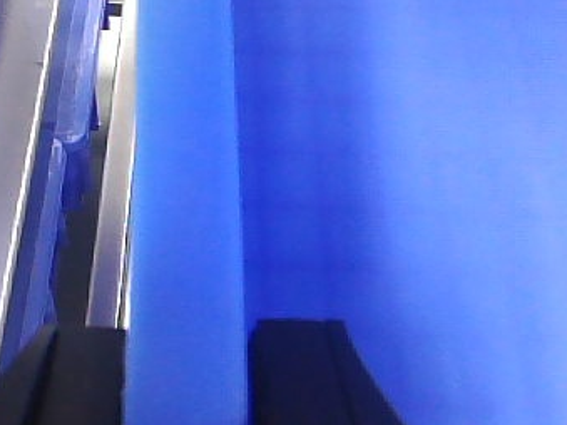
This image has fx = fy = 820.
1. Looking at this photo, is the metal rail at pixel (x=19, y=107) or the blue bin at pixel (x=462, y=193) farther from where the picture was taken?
the metal rail
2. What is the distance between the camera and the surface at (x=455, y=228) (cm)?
29.3 centimeters
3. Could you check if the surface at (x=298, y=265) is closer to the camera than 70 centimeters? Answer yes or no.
yes
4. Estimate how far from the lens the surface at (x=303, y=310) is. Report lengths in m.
0.286 meters
